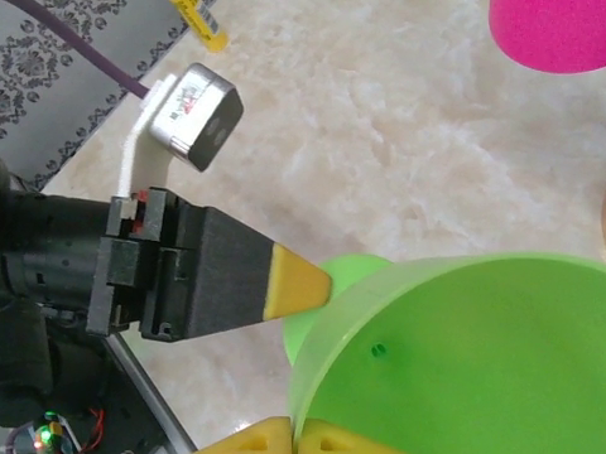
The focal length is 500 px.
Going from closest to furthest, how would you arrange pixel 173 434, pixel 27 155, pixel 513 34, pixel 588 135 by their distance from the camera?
1. pixel 513 34
2. pixel 588 135
3. pixel 173 434
4. pixel 27 155

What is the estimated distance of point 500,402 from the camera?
0.452ft

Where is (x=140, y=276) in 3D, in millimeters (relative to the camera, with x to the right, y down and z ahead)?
(-68, 21, 206)

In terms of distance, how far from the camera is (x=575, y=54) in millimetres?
245

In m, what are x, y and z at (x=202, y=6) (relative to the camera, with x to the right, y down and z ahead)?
(-0.103, -0.225, 0.518)

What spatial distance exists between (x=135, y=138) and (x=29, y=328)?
0.211 metres

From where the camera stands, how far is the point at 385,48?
48.0 centimetres

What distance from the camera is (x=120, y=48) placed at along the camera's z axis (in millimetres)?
631

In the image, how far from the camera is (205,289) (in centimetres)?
21.6

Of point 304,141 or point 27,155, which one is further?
point 27,155

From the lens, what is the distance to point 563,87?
40.2 cm

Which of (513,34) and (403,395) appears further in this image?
(513,34)

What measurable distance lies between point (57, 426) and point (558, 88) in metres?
0.522

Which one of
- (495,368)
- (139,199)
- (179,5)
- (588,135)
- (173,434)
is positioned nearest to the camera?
(495,368)

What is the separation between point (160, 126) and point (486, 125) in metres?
0.285

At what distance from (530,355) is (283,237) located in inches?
12.68

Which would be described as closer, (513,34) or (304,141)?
(513,34)

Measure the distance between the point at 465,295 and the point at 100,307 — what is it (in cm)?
14.5

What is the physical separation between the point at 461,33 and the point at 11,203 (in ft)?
1.291

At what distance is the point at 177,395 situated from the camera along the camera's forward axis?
1.378 ft

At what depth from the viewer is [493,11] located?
0.267 meters

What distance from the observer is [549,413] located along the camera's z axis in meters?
0.130

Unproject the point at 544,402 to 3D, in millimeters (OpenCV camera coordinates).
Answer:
(64, 47, 130)
